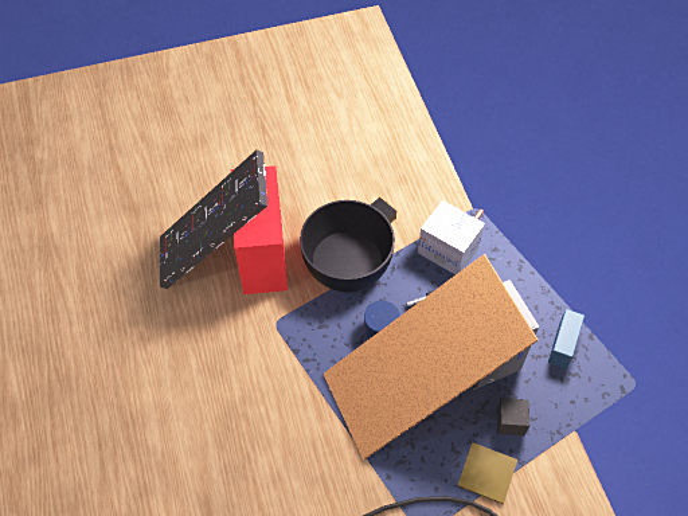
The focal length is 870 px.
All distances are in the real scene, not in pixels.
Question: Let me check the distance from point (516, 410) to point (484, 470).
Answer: roughly 8.0 centimeters

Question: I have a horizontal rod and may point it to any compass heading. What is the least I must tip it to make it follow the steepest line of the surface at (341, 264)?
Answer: roughly 0 degrees

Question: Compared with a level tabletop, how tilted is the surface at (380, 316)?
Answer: roughly 0 degrees

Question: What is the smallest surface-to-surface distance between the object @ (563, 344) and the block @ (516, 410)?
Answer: roughly 7.3 centimeters

